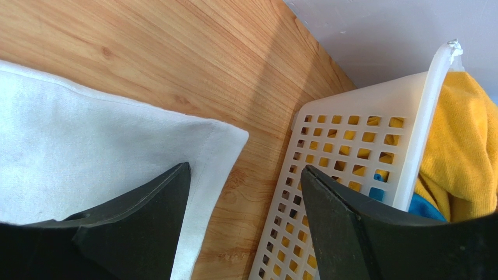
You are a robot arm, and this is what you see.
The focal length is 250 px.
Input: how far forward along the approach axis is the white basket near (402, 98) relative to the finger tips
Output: 25 millimetres along the approach axis.
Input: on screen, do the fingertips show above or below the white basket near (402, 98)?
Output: In the image, the fingertips are below the white basket near (402, 98).
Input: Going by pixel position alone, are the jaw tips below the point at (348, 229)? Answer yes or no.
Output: No.
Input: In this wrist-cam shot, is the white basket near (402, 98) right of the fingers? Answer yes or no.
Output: Yes.
